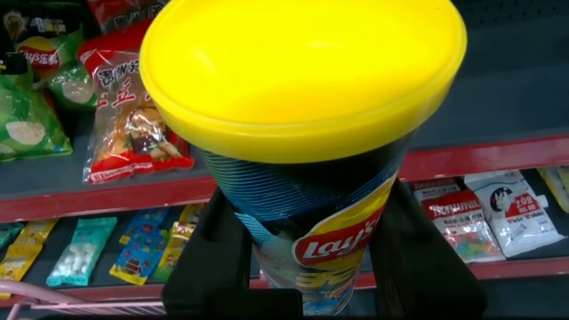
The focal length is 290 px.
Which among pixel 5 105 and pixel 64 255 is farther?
pixel 64 255

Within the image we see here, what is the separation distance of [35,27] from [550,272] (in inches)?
46.06

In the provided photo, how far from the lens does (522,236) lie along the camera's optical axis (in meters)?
0.659

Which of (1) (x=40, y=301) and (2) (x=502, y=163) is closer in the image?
(2) (x=502, y=163)

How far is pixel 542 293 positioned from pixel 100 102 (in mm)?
1283

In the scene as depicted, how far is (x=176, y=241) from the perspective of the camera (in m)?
0.799

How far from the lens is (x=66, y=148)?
52.3cm

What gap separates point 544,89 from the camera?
0.406 meters

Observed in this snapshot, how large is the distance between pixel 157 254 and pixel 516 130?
0.820 meters

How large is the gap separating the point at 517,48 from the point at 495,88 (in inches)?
4.77

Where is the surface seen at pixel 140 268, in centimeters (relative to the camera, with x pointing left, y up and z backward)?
(39.3, -27.0, -77.0)

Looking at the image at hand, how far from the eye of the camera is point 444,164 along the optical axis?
366mm

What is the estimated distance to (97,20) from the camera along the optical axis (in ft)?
1.672

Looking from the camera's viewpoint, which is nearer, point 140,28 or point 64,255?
point 140,28

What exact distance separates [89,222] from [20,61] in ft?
1.831

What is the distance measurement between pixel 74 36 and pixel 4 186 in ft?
0.949

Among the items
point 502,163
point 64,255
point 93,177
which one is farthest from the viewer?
point 64,255

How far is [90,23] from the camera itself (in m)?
0.520

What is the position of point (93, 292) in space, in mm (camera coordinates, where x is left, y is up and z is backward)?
(521, -338, -773)

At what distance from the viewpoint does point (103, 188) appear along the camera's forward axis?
433 mm

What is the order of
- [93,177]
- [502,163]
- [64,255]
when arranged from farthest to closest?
[64,255], [93,177], [502,163]

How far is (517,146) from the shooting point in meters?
0.357

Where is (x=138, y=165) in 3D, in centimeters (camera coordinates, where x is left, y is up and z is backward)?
(22.0, 0.2, -42.5)
